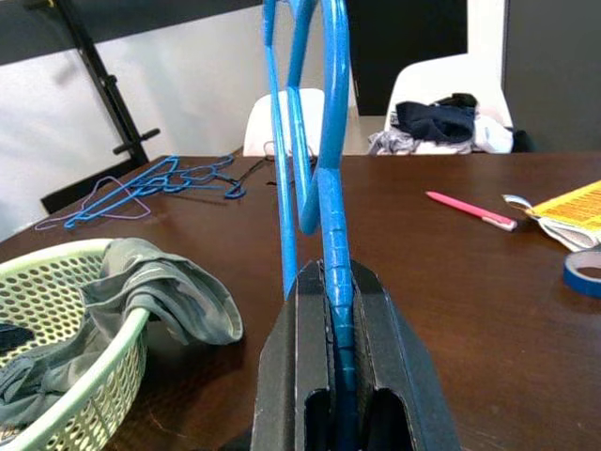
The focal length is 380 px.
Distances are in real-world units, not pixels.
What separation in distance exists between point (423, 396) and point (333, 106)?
2.57 inches

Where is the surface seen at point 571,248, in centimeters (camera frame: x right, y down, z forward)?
(26.4, 3.1, 36.7)

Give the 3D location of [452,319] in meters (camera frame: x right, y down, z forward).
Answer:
(0.134, 0.091, 0.332)

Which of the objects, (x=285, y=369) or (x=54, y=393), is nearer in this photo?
(x=285, y=369)

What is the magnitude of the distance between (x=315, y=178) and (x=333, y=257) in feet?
0.091

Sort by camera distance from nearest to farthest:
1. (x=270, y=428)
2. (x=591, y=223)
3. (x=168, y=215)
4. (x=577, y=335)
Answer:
1. (x=270, y=428)
2. (x=577, y=335)
3. (x=591, y=223)
4. (x=168, y=215)

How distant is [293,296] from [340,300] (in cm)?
1.1

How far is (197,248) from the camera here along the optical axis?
55.3 centimetres

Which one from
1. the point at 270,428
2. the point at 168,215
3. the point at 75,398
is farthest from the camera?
the point at 168,215

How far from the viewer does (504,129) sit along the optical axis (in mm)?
942

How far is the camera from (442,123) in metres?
0.898

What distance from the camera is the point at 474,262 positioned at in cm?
38.8

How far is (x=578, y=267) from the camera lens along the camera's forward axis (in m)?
0.341

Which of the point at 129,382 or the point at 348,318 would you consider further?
the point at 129,382

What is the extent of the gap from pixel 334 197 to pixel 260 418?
0.176ft

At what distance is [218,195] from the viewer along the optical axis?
71.4 cm

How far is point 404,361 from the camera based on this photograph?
69 mm

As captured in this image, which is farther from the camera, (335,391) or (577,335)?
(577,335)

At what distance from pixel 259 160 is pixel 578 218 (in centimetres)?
58.7

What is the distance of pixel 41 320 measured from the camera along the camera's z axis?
1.402ft

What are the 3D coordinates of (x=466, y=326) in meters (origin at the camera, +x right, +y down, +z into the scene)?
(0.142, 0.094, 0.323)

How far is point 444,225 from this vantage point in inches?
17.91

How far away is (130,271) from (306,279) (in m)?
0.278
